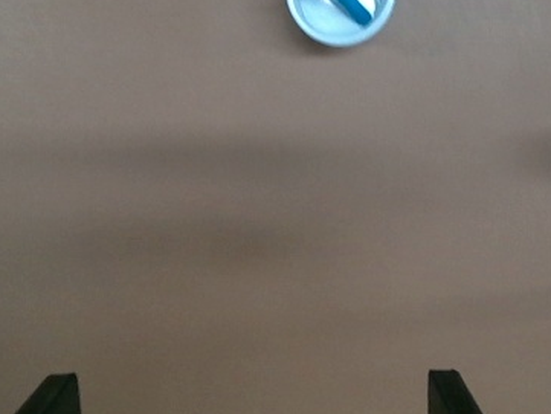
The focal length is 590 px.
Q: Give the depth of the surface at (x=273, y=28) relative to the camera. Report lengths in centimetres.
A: 57.9 centimetres
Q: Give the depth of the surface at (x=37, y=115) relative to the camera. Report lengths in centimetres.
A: 62.6 centimetres
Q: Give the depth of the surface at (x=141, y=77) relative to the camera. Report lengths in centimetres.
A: 60.4 centimetres
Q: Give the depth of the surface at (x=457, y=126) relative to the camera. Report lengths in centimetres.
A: 58.3 centimetres
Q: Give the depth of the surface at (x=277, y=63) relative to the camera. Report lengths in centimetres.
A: 58.7 centimetres
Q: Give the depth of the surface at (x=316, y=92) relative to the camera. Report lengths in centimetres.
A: 58.9 centimetres
